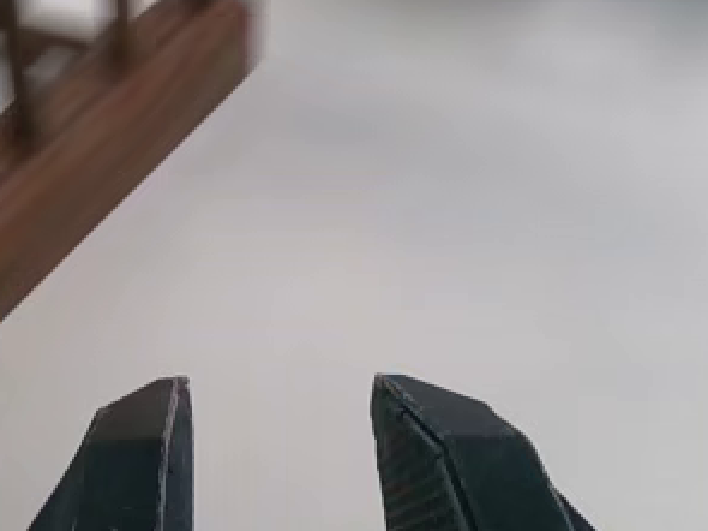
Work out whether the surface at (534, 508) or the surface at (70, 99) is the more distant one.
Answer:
surface at (70, 99)
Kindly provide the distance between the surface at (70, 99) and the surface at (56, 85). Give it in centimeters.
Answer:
0.6
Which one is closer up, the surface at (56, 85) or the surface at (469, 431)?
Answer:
surface at (469, 431)
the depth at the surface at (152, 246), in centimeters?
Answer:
19.3
